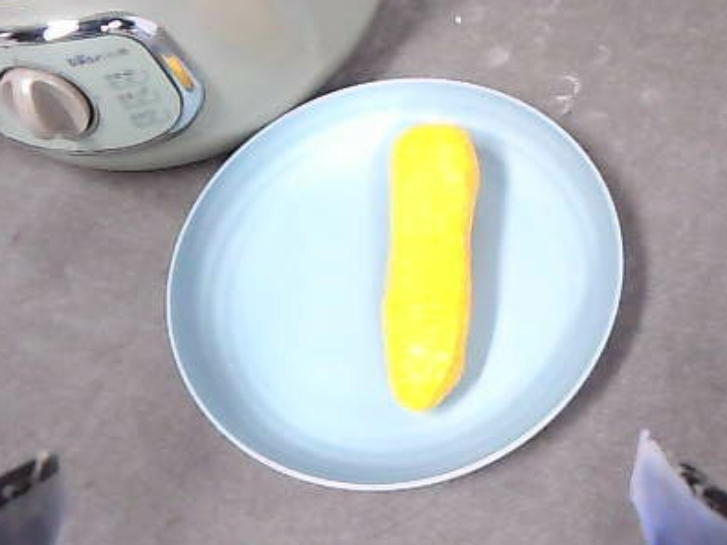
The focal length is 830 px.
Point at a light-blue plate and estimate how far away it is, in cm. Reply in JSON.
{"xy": [276, 281], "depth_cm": 39.1}
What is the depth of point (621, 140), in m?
0.388
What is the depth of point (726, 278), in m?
0.347
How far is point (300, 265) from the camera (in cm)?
39.2
